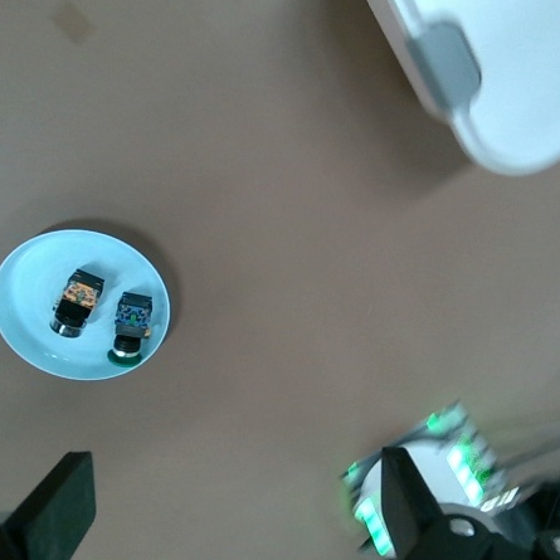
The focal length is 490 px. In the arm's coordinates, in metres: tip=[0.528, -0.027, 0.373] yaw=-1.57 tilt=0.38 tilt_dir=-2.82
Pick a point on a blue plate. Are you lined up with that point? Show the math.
Blue plate: pixel (32, 278)
Spot straight below the gripper: (214, 178)
Offset right in the picture ≈ -0.203 m
Offset up in the picture ≈ -0.098 m
Picture right, in the arm's axes = (cos(yaw), sin(yaw)) = (cos(-1.57), sin(-1.57)) = (0.001, -1.000)
Picture up, in the arm's axes = (-sin(yaw), cos(yaw)) = (1.000, 0.001)
Move = offset right × picture right + offset up × picture up = -0.203 × (0.001, -1.000) + (-0.098) × (1.000, 0.001) = (-0.098, 0.203) m
Target = tip + move = (0.528, -0.027) + (-0.098, 0.203) = (0.430, 0.176) m
Distance to move = √((-0.098)² + 0.203²) = 0.225 m
Lined up (within 0.02 m)? 0.225 ≥ 0.02, so no
